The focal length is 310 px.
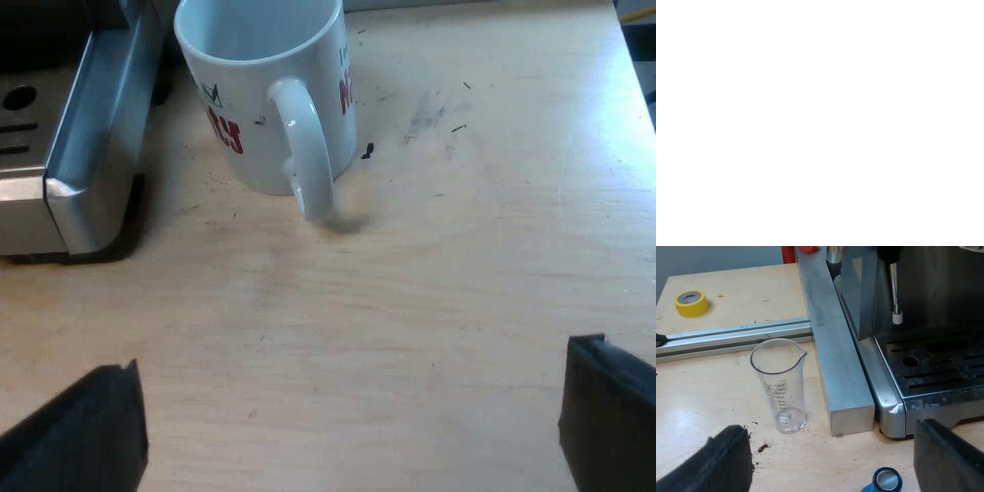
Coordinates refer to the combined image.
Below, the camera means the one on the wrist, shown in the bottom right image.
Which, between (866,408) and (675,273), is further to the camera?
(675,273)

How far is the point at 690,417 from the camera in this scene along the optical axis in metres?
0.412

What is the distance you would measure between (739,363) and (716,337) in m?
0.057

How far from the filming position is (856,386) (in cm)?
36.9

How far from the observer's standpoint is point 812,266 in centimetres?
58.1

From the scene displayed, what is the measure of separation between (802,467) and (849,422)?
74mm

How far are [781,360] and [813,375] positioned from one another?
11.1cm

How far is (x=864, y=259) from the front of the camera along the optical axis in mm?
348

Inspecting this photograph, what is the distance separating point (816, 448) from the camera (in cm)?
37.0

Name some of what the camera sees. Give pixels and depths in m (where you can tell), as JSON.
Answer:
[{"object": "metal rail", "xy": [733, 335], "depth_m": 0.489}, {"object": "clear measuring glass", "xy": [780, 384]}, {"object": "blue tamper", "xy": [886, 480], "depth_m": 0.311}, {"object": "steam wand", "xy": [896, 292], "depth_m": 0.372}, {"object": "aluminium bar", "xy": [835, 348], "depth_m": 0.418}, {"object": "slotted drip tray", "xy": [943, 366], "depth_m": 0.376}]

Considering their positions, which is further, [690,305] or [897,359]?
[690,305]

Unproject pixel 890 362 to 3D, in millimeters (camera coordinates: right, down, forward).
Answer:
(82, -18, 385)

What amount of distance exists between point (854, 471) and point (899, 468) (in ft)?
0.163

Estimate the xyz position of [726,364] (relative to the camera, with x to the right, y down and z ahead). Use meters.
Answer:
(-0.151, -0.019, 0.481)

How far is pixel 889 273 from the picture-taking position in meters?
0.354

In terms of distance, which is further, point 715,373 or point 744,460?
point 715,373

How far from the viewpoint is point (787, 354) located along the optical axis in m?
0.344

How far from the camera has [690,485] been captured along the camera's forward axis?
7.8cm
